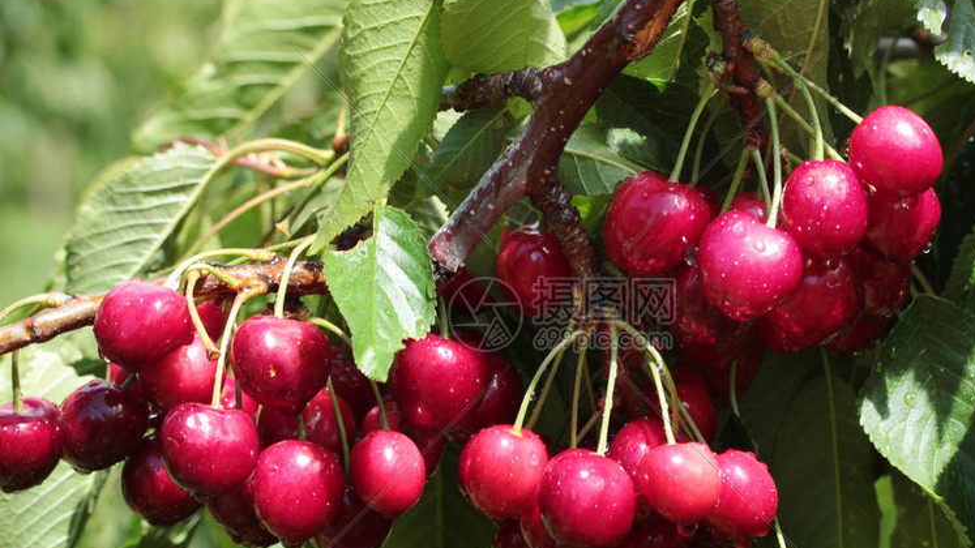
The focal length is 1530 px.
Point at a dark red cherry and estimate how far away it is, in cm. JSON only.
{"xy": [296, 491], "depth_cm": 34.3}
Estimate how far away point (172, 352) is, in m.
0.357
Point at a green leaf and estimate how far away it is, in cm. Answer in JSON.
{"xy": [953, 424], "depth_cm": 36.8}
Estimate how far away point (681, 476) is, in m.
0.333
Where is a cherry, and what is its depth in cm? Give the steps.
Position in the image: (747, 265)
Edges: (714, 219), (774, 304)
Size in the image = √((774 - 714)² + (304 - 219)²) = 104 px
Actual size ≈ 2.3 cm
Depth = focal length × actual size / size in the image = 1530 × 2.3 / 104 = 33.8 cm
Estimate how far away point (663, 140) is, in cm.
39.7
